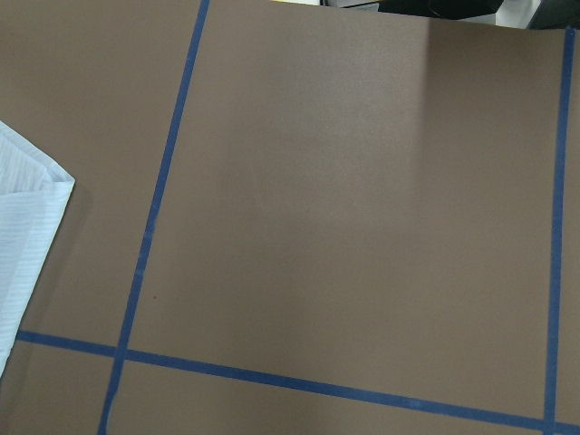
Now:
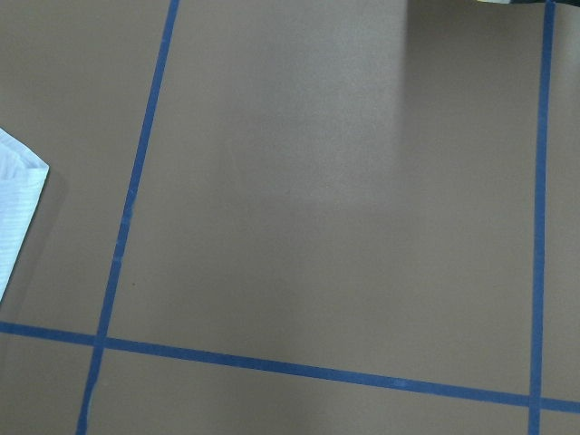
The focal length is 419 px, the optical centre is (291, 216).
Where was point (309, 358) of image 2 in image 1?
[325, 376]
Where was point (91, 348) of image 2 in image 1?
[111, 359]
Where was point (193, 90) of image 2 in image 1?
[216, 108]
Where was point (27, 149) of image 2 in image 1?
[54, 163]
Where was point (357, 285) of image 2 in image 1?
[374, 304]
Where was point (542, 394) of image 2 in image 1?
[556, 419]
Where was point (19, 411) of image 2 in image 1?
[40, 420]
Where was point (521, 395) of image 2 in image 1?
[535, 419]
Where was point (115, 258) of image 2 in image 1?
[137, 272]
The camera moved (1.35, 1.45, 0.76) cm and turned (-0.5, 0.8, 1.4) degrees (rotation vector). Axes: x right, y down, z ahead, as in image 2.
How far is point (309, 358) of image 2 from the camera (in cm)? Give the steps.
In image 1: (325, 376)
Lens distortion: small
With the camera's turn undone = (325, 376) rotated by (0.5, -0.8, -1.4) degrees = (323, 371)
Disparity in x = 323 − 309 = 14 px
Pixels from centre = 323 − 291 = 32 px
Depth = (focal length × move right − pixels from centre × move ahead) / disparity = (419 × 1.35 − 32 × 0.76) / 14 = (565.65 − 24.32) / 14 = 541.33 / 14 = 38.7 cm
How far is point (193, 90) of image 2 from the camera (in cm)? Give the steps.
In image 1: (216, 108)
Lens distortion: small
With the camera's turn undone = (216, 108) rotated by (0.5, -0.8, -1.4) degrees = (207, 106)
Disparity in y = 106 − 90 = 16 px
Pixels from centre = 106 − 216 = -110 px
Depth = (focal length × move down − pixels from centre × move ahead) / disparity = (419 × 1.45 − (-110) × 0.76) / 16 = (607.55 − (-83.6)) / 16 = 691.15 / 16 = 43.2 cm
